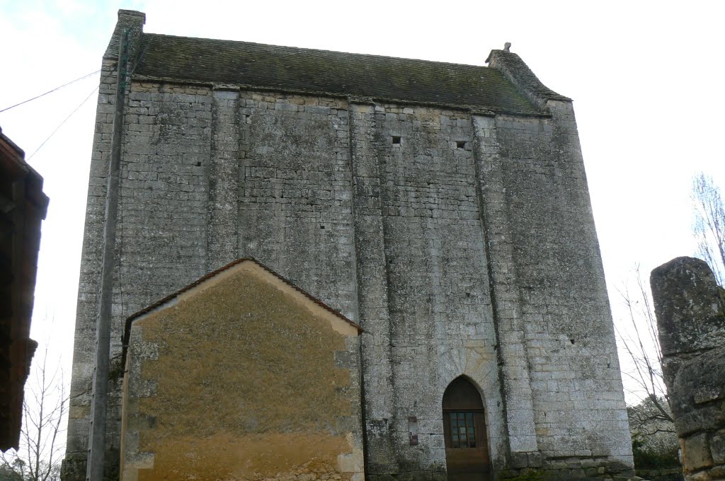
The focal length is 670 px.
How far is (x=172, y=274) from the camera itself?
13.8 metres

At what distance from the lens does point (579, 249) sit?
16156 millimetres

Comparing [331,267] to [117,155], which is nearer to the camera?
[117,155]

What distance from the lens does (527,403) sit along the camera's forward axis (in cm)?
1442

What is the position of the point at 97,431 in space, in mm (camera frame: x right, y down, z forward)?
(-3094, 2226, 7781)

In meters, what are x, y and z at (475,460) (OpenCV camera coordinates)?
(2.42, 4.71, 14.27)

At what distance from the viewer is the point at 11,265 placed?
4.00m

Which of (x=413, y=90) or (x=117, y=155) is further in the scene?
(x=413, y=90)

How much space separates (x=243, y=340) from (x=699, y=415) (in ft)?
20.3

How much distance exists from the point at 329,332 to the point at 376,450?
465 centimetres

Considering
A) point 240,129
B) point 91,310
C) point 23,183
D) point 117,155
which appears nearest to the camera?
point 23,183

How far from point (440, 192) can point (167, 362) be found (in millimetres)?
8742

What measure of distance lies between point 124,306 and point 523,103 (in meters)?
11.4

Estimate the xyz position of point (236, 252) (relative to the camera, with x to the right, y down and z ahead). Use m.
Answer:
(-2.69, 0.26, 14.20)

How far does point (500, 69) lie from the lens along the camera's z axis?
20188 millimetres

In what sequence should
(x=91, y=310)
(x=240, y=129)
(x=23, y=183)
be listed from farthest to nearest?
(x=240, y=129) → (x=91, y=310) → (x=23, y=183)

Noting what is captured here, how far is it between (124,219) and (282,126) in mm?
4216

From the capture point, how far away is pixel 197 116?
15.3 m

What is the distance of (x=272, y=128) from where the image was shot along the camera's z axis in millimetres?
15695

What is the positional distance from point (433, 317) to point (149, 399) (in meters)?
7.41

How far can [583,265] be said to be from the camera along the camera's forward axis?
631 inches

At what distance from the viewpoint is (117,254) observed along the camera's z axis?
13711mm

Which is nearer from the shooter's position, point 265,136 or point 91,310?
point 91,310
